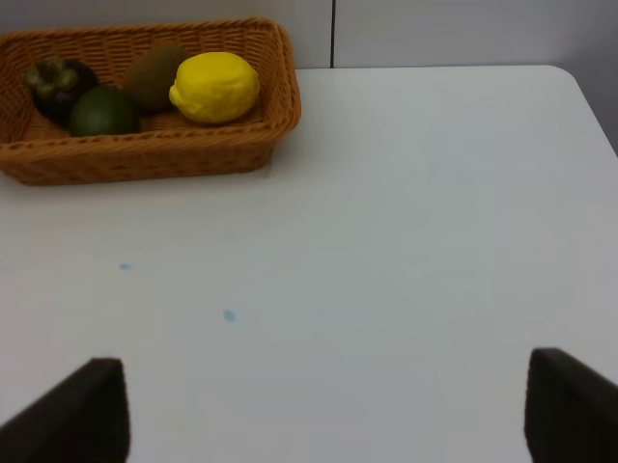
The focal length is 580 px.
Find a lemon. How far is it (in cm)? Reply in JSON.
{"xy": [215, 89], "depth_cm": 54.0}
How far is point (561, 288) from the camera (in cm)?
46.1
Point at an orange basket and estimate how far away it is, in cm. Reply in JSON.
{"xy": [175, 147], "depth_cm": 48.2}
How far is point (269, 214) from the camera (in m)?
0.518
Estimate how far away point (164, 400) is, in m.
0.398
